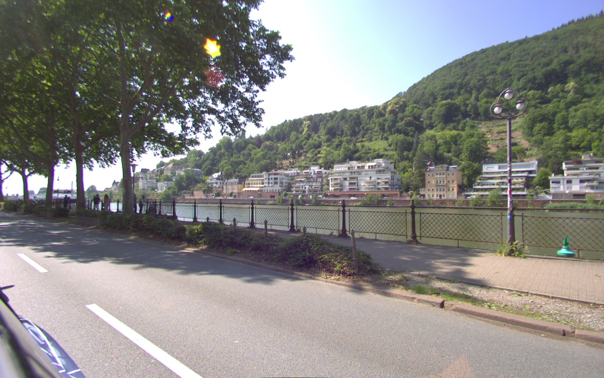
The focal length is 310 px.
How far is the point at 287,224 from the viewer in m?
13.0

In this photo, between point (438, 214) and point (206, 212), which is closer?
point (438, 214)

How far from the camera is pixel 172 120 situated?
1269 inches

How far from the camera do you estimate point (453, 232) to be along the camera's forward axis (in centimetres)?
870

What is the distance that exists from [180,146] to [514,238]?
27.6m

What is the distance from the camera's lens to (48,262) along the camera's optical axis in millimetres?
7204

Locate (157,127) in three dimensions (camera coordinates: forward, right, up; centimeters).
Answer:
(3051, -1362, 574)

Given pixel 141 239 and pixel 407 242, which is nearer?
pixel 407 242

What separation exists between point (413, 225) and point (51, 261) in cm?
941

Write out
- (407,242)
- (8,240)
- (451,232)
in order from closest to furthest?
1. (451,232)
2. (407,242)
3. (8,240)

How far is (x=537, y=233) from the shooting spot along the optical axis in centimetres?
751

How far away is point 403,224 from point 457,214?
1668 mm

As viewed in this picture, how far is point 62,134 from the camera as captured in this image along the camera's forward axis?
126 ft

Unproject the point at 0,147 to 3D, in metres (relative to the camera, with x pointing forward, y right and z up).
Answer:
(46.27, -43.83, 5.79)

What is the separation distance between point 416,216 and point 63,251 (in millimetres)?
10233

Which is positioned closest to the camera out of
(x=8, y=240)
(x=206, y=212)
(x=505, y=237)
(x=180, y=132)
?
(x=505, y=237)

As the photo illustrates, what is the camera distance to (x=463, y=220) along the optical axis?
27.8 feet

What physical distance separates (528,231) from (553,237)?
49cm

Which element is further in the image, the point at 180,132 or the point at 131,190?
the point at 180,132

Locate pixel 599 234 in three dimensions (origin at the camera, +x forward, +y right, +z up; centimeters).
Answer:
(673, 648, -97)

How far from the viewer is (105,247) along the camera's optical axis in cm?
993

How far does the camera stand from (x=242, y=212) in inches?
580

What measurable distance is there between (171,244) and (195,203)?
7514mm
